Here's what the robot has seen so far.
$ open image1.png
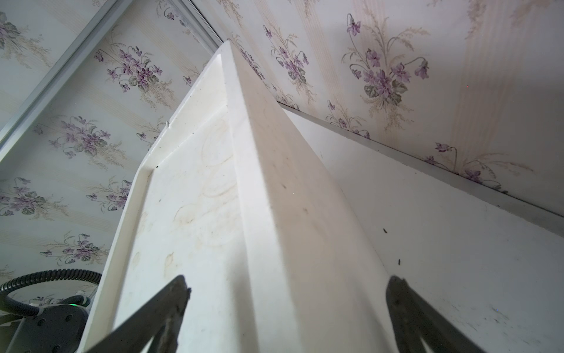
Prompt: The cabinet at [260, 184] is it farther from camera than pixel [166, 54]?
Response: no

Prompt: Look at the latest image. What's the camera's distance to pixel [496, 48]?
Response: 6.5 in

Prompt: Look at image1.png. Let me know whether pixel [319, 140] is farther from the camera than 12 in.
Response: yes

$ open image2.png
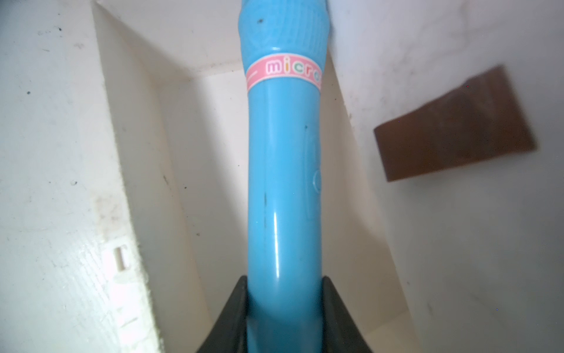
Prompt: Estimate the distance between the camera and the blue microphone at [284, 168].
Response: 3.1 in

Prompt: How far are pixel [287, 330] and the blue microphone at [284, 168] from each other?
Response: 2.2 in

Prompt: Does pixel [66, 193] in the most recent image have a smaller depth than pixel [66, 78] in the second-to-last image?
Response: yes

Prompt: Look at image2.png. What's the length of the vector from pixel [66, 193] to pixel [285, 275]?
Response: 6.9 in

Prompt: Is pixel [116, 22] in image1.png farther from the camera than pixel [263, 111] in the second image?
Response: yes

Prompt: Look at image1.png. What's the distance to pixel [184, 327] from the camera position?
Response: 4.9 in

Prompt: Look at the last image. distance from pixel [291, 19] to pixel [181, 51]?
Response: 3.9 in

